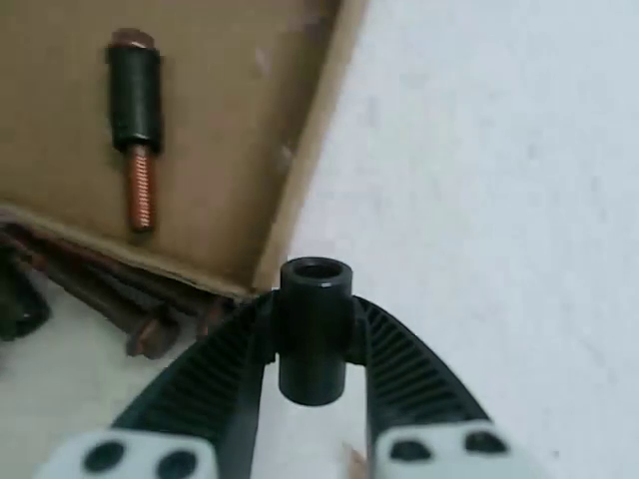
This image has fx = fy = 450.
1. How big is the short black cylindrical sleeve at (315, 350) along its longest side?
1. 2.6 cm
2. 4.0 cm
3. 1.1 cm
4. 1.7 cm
2
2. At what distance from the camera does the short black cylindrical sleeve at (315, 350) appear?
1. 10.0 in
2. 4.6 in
2
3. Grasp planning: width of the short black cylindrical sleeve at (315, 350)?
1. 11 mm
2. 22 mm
2
